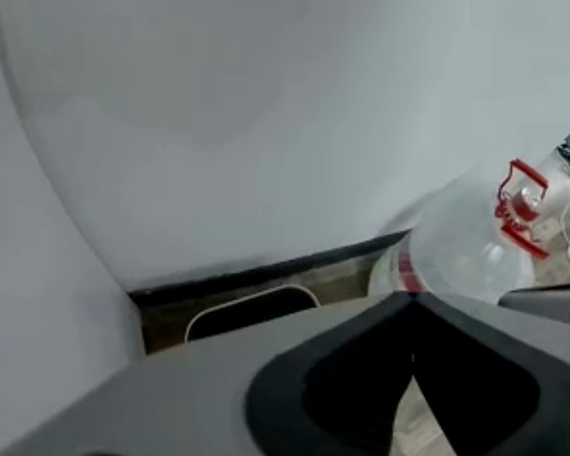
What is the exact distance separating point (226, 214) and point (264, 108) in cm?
21.9

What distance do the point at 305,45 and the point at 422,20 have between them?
5.14 inches

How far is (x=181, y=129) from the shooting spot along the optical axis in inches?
12.35

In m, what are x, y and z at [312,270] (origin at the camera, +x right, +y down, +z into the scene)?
(0.076, 0.121, 0.860)

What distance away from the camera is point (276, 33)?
0.23 m

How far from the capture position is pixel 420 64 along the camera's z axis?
28.4cm

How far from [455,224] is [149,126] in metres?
0.55

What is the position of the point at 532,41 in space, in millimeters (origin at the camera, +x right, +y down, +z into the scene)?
(345, -269, 256)

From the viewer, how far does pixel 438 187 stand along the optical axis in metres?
0.63

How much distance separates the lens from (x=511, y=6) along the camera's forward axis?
20.6 cm

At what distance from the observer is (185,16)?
0.20 m

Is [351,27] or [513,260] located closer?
[351,27]

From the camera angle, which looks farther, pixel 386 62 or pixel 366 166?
pixel 366 166

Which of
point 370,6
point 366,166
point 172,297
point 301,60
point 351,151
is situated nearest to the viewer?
point 370,6

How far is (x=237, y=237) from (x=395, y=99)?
374 mm

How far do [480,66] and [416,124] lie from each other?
133 mm

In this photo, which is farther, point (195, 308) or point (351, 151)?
point (195, 308)

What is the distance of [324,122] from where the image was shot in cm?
34.8

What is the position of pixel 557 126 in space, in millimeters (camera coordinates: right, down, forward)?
(729, -253, 520)

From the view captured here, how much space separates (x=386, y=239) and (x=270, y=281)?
0.35 m

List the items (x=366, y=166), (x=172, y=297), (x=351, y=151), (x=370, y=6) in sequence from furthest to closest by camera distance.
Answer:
(x=172, y=297) → (x=366, y=166) → (x=351, y=151) → (x=370, y=6)

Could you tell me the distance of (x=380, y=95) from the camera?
1.053ft

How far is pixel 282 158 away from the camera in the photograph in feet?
1.30
